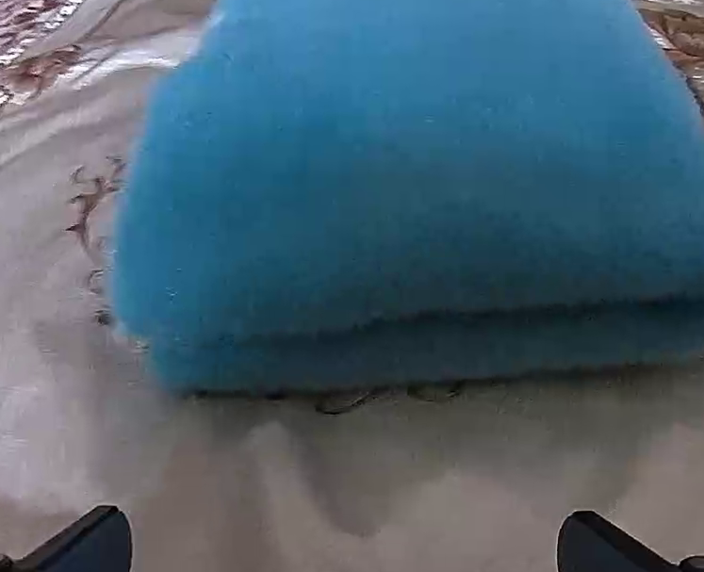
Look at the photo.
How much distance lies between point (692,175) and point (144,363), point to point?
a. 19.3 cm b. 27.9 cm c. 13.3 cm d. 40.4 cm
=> a
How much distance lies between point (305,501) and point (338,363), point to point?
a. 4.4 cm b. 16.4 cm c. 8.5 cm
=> a
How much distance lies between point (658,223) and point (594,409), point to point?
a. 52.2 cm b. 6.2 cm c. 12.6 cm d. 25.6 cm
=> b
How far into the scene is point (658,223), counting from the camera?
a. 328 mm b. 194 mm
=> b
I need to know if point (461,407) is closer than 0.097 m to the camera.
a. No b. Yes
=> a
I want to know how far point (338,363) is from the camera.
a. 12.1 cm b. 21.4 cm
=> b
